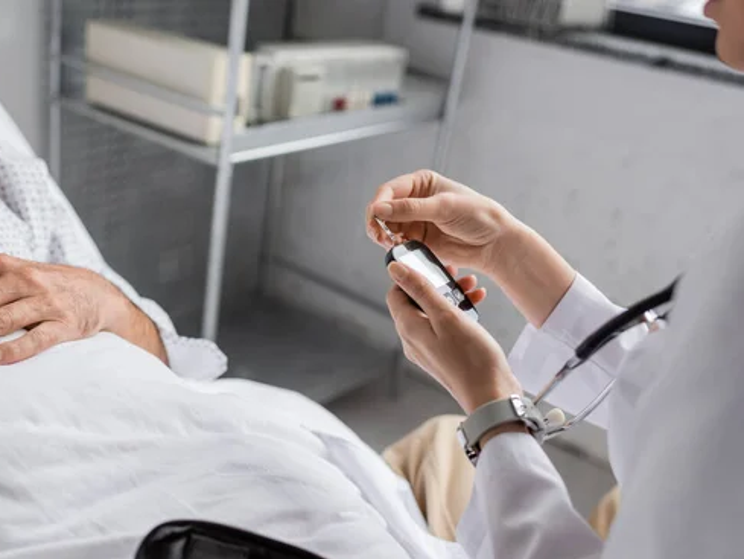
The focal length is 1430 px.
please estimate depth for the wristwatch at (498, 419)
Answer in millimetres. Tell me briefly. About 1049mm.
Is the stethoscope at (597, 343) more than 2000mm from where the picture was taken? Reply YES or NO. NO.
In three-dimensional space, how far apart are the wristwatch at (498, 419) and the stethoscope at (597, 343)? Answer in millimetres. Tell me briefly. 111mm
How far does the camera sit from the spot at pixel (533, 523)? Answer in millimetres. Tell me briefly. About 1011mm.
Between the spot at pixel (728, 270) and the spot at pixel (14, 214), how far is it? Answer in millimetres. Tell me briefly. Approximately 753mm.
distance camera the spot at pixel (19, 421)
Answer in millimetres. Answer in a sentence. I'd say 1153mm.
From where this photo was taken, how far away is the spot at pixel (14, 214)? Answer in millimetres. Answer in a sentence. It's about 1409mm away.
